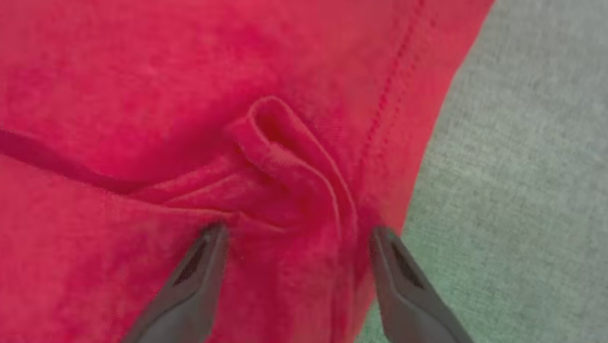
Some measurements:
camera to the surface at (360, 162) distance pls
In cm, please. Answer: around 10.7 cm
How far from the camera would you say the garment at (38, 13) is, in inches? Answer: around 4.0 in
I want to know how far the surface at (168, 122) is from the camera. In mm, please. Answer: around 104 mm
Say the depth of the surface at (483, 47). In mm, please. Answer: around 122 mm
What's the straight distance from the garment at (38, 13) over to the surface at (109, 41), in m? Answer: around 0.022 m
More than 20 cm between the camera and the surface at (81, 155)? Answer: nope
